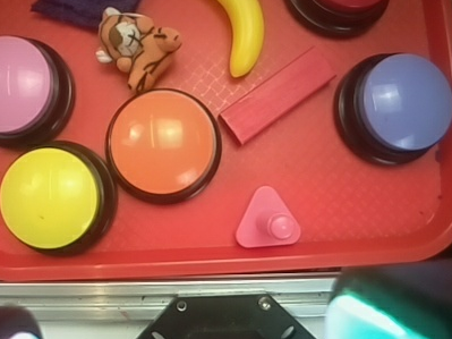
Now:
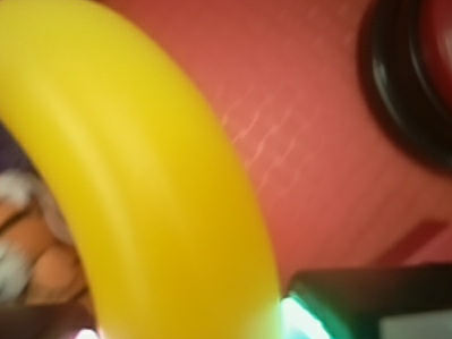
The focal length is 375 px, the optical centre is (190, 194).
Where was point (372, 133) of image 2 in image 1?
[293, 21]
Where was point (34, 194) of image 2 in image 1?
[138, 17]
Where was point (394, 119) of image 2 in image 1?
[302, 12]
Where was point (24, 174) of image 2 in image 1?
[130, 13]
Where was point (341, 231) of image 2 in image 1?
[274, 64]
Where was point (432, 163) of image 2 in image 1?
[321, 38]
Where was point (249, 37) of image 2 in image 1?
out of view
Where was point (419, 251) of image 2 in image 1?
[307, 67]
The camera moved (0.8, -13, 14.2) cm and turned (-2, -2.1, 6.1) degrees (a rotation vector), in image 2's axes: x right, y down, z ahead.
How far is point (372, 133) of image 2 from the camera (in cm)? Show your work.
Same point in image 1: (293, 21)
Lens distortion: small
Without the rotation = (293, 21) rotated by (2, 2.1, -6.1) degrees = (290, -8)
Parallax in y = -8 - 133 = -141 px
Pixels from centre = -8 - 194 = -202 px
Depth = (focal length × move down - pixels from centre × move ahead) / parallax = (375 × (-13) - (-202) × 14.2) / (-141) = (-4875 - (-2868.4)) / (-141) = -2006.6 / (-141) = 14.2 cm
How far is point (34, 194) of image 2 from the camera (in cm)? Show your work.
Same point in image 1: (138, 17)
Lens distortion: small
Without the rotation = (138, 17) rotated by (2, 2.1, -6.1) degrees = (132, 8)
Parallax in y = 8 - 194 = -186 px
Pixels from centre = 8 - 194 = -186 px
Depth = (focal length × move down - pixels from centre × move ahead) / parallax = (375 × (-13) - (-186) × 14.2) / (-186) = (-4875 - (-2641.2)) / (-186) = -2233.8 / (-186) = 12.0 cm
